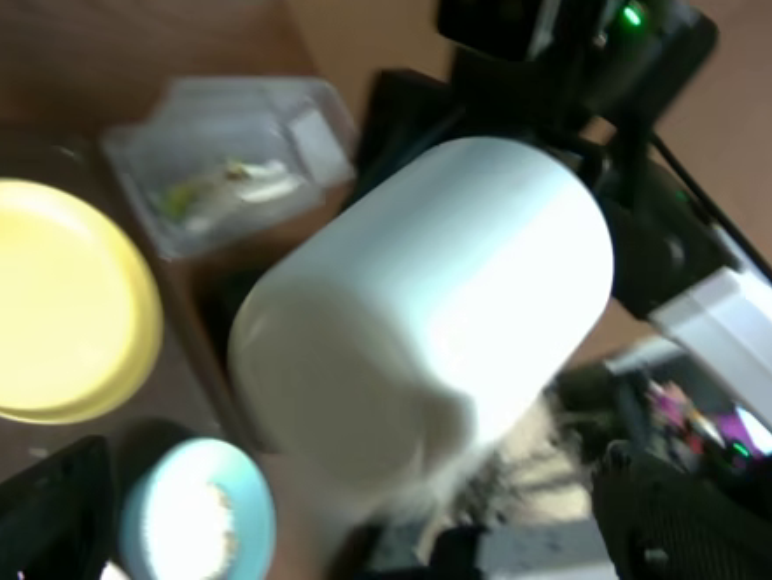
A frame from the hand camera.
Operator: Which way, and how far, should the hand shift sideways to be centered on the light blue bowl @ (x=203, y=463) in inches? Return JSON. Positive means right.
Robot: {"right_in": -4.9}
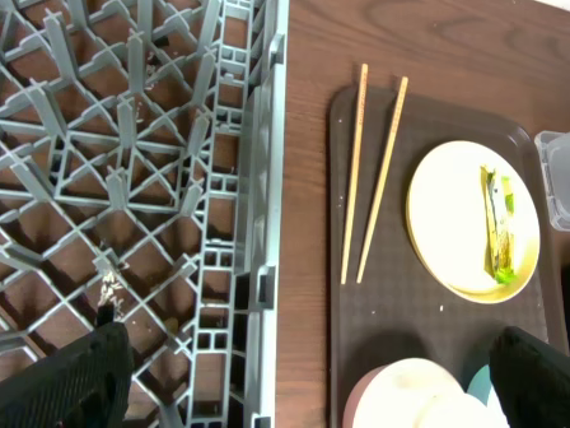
Operator: Which way, and how far, should the hand shift sideways to be centered on the brown serving tray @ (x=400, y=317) in inches? Return JSON. Positive means right.
Robot: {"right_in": 3.5}
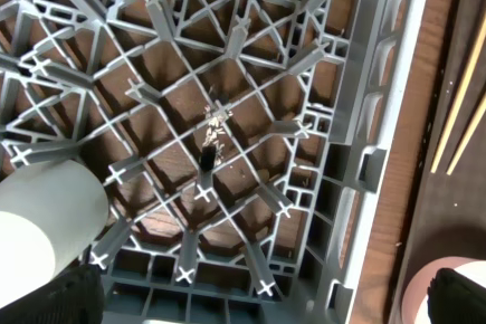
Operator: Which way, and how far, should the hand shift sideways to be centered on the brown serving tray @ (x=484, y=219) in inches? Return JSON. Use signs: + is right.
Robot: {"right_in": 8.6}
